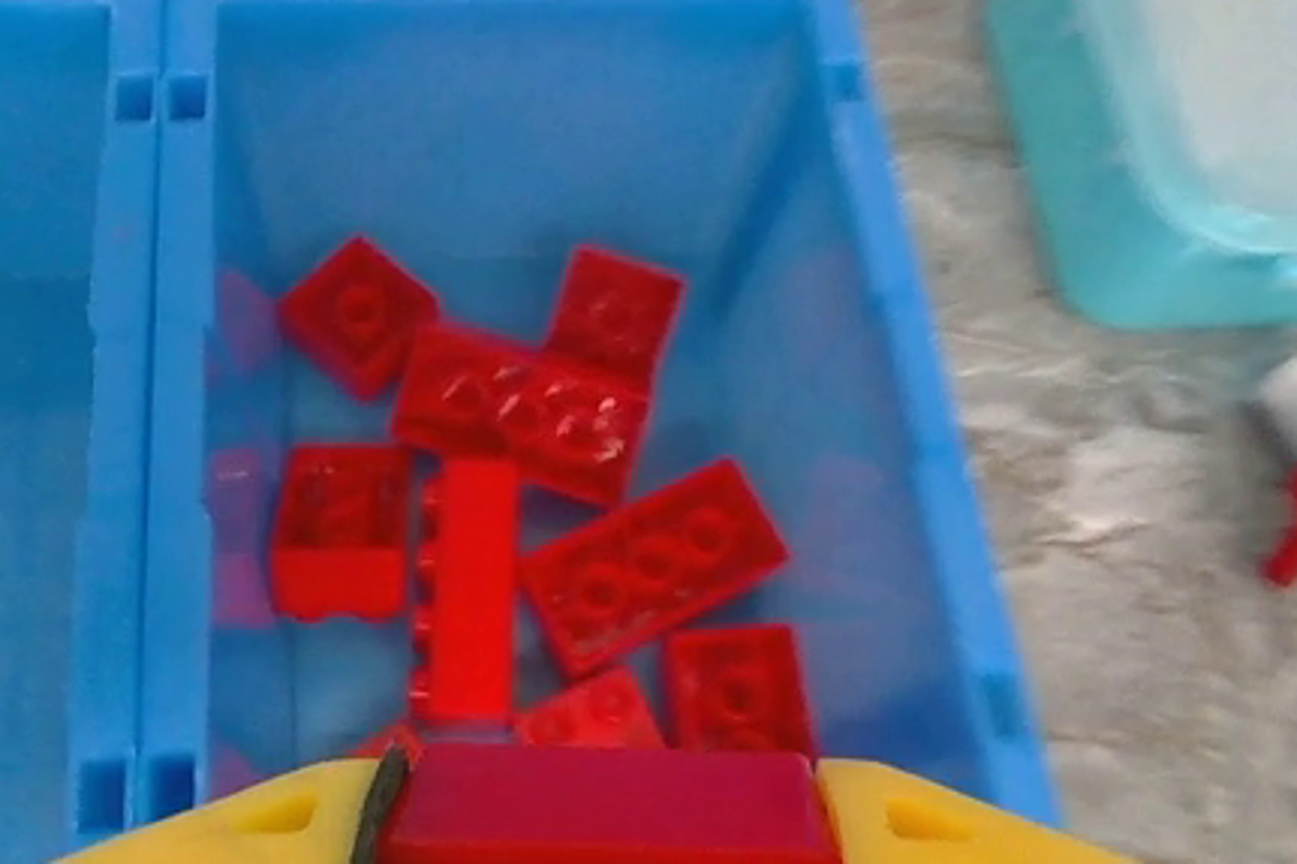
If the red lego at (x=669, y=555) and the studs-up brick at (x=356, y=314) traded places, would the red lego at (x=669, y=555) then be on the left or right of the studs-up brick at (x=356, y=314) in the photo?
left
Suppose the image is rotated so its left edge becomes the top edge. Would the red lego at (x=669, y=555) be below or above the studs-up brick at (x=356, y=314)?
below
If the picture loses rows of pixels from its bottom, does the studs-up brick at (x=356, y=314) outlast the red lego at (x=669, y=555)?
yes
